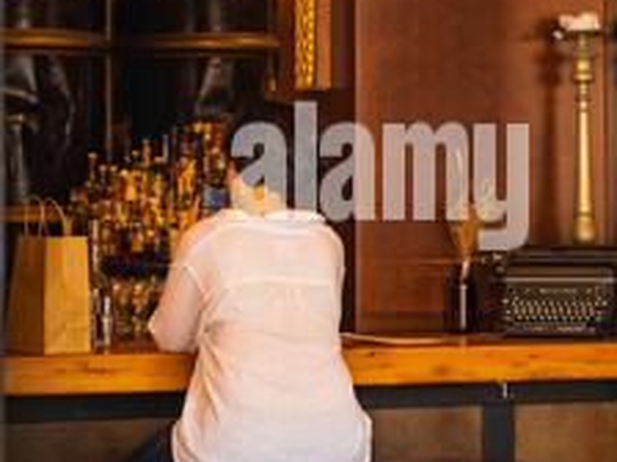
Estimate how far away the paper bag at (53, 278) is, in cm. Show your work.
Endpoints: (48, 201), (48, 355)
True size ≈ 37.7 cm
Size in the image = 355 - 201 = 154 px
Focal length ≈ 2350 px
Distance = focal length × true size / size in the image = 2350 × 37.7 / 154 = 575.3 cm
